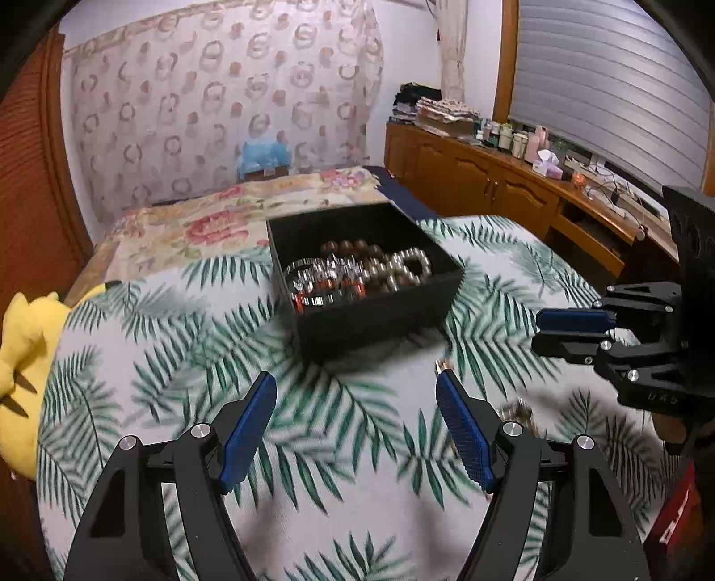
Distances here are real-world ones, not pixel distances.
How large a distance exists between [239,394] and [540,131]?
1.683 m

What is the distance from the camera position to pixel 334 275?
0.242 meters

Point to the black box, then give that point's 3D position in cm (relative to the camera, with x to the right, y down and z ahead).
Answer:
(380, 313), at (1.5, 0.6, 18.4)

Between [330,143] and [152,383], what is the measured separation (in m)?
2.079

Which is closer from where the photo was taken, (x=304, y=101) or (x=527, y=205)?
(x=527, y=205)

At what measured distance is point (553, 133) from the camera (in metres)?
1.114

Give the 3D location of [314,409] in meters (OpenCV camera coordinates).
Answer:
(-0.028, 0.069, 0.172)

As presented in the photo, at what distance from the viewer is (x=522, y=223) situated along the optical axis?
113.8 centimetres

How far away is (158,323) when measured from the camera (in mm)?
211

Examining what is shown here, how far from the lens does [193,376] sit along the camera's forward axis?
0.179 metres

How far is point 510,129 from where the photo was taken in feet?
4.242

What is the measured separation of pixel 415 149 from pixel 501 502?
2058mm

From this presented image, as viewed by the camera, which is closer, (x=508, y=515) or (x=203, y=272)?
(x=508, y=515)

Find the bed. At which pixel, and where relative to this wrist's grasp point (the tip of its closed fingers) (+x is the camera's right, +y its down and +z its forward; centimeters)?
[313,470], offset (-2.6, 6.5, 1.1)

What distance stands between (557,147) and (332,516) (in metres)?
1.747

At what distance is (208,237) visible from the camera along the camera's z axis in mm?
864

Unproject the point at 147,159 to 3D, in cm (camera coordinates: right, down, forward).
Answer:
(-144.9, -99.7, 128.3)

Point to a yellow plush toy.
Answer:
[21, 358]

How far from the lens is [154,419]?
0.147 meters
